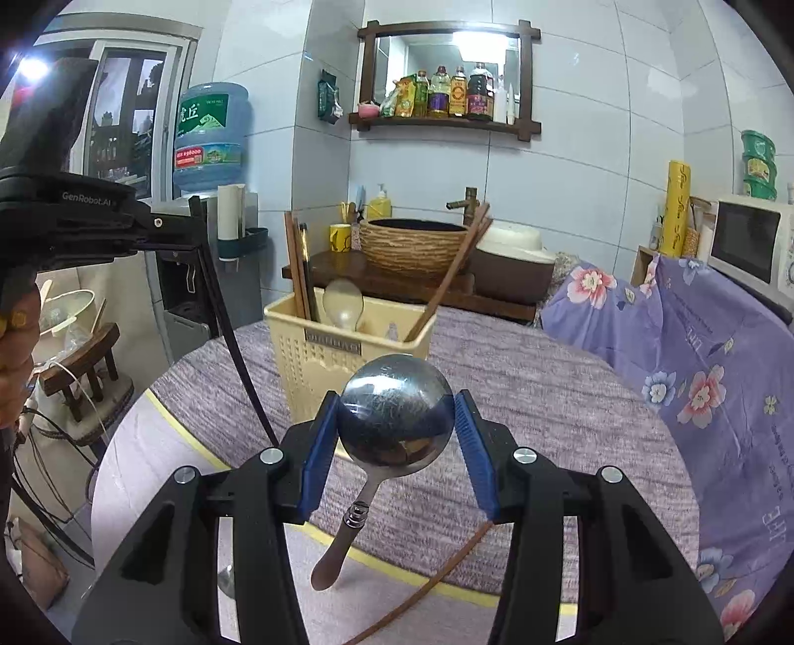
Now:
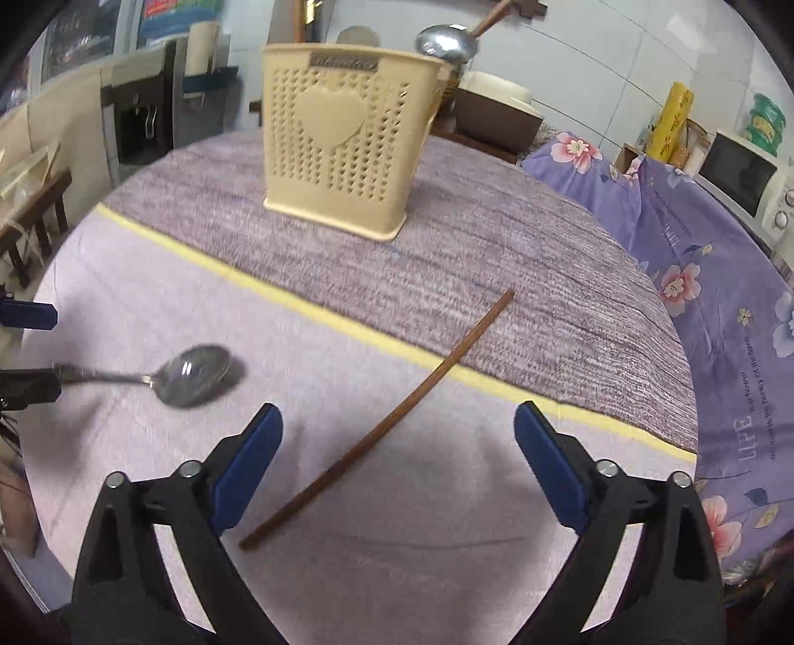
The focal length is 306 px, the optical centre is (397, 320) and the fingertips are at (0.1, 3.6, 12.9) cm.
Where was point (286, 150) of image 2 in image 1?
[302, 401]
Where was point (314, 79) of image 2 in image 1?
[312, 351]
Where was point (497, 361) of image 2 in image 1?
[476, 575]
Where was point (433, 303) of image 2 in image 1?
[428, 532]
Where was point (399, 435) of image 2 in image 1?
[389, 630]
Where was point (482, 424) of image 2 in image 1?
[454, 624]
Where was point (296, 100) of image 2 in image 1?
[301, 366]
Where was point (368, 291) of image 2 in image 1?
[376, 525]
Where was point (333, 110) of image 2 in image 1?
[333, 379]
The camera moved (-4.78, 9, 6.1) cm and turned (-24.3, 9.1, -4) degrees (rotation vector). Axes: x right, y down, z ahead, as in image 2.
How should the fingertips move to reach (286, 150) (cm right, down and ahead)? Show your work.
Same point in image 1: (302, 401)
Lens distortion: too large to triangulate
Estimated depth: about 21.1 cm
Right of the camera: about -9.2 cm
Down from the camera: about -14.0 cm
Offset = (right, down, depth) - fingertips = (-9.2, -14.0, 21.1) - (0.1, 3.6, 12.9) = (-9.3, -17.6, 8.2) cm
Between the fingers? no
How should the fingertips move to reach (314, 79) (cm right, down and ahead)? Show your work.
Same point in image 1: (312, 351)
Lens distortion: too large to triangulate
Estimated depth: about 16.0 cm
Right of the camera: about -5.9 cm
Down from the camera: about -17.1 cm
Offset = (right, down, depth) - fingertips = (-5.9, -17.1, 16.0) - (0.1, 3.6, 12.9) = (-6.0, -20.7, 3.1) cm
Between the fingers? no
